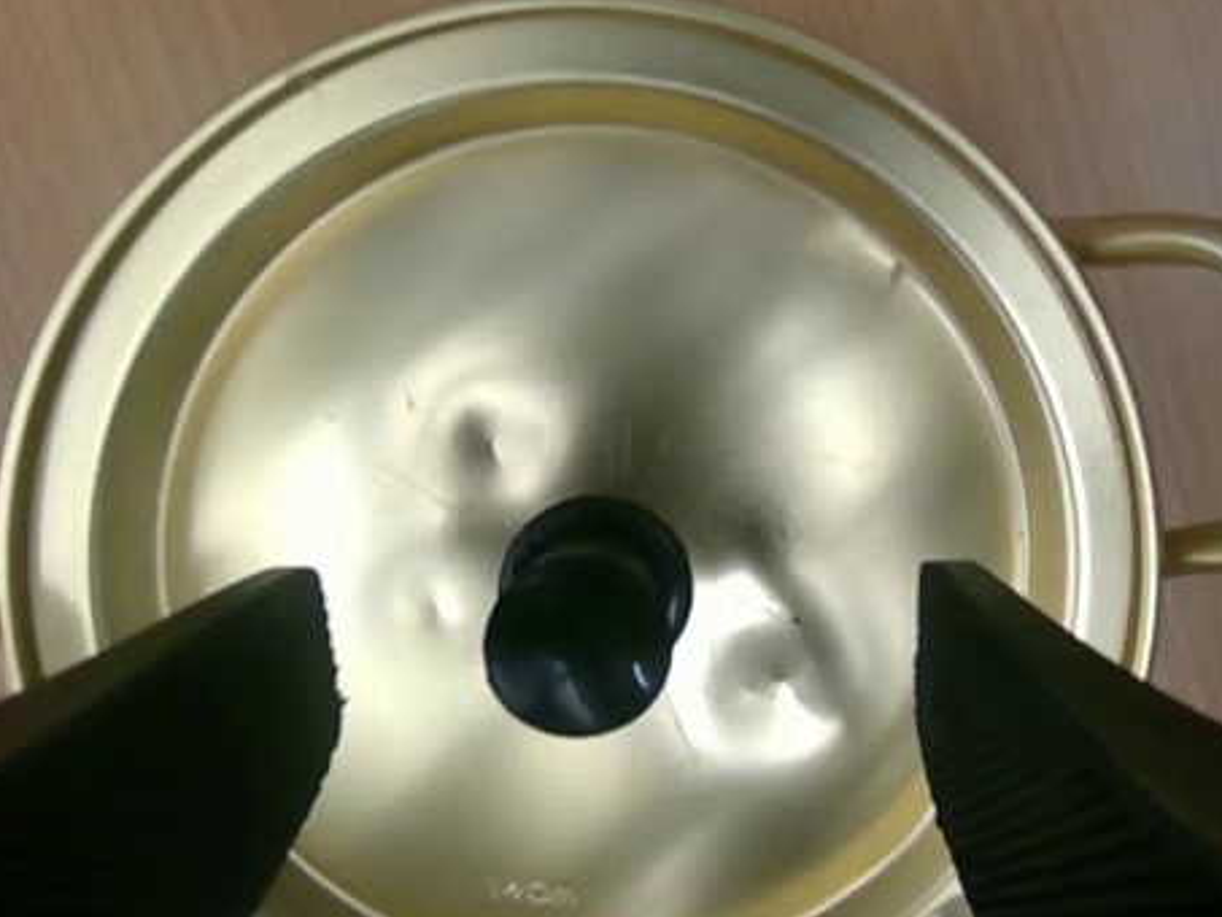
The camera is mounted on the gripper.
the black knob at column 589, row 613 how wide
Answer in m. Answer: 0.024
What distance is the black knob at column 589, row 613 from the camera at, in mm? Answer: 130
